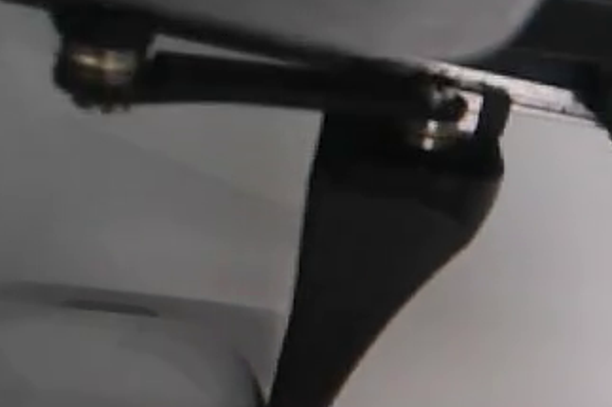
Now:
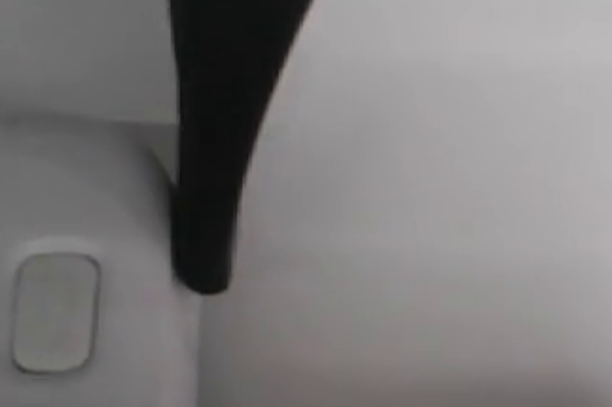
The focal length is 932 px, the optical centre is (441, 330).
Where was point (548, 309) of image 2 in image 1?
out of view
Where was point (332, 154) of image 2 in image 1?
[388, 400]
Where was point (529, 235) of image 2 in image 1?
out of view
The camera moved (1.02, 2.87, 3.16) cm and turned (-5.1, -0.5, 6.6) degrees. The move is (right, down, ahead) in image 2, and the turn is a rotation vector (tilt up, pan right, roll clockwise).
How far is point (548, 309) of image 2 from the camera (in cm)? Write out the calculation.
Same point in image 1: out of view, so can't triangulate
Depth ≈ 15.7 cm
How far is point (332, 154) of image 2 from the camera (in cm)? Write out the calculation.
Same point in image 1: (388, 400)
Lens distortion: small
Without the rotation = (388, 400) rotated by (5.1, 0.5, -6.6) degrees = (400, 322)
Shift in y = 322 − 154 = 168 px
Pixels from centre = 322 − 330 = -8 px
Depth = (focal length × move down − pixels from centre × move ahead) ÷ shift = (932 × 2.87 − (-8) × 3.16) ÷ 168 = (2674.84 − (-25.28)) ÷ 168 = 2700.12 ÷ 168 = 16.1 cm
